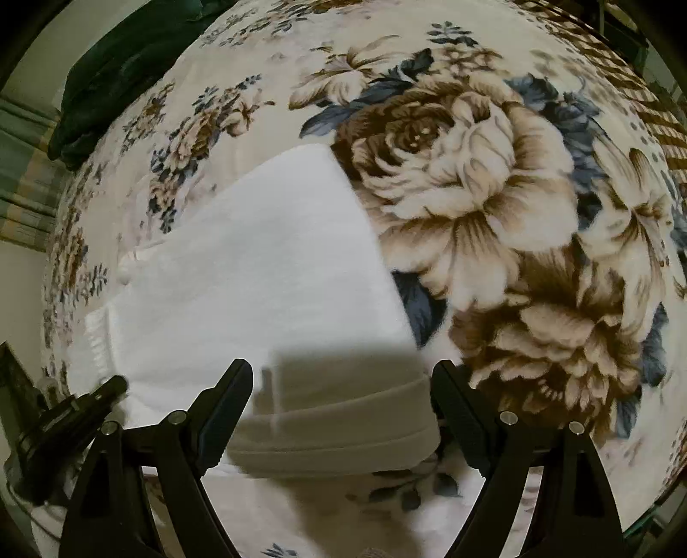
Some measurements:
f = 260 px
how far the spot at x=174, y=197 from the spot at x=497, y=349
In cm, please. No need to be exact. Tell me briefly.
Roughly 34cm in a straight line.
how far the spot at x=413, y=211 from the spot at x=492, y=177
In cm, please. No need to be exact. Tell me briefly.
Roughly 6cm in a straight line.
how far the spot at x=557, y=297 from the spot at x=451, y=138
In cm, please. No need to be exact. Tell me briefly.
Roughly 13cm in a straight line.
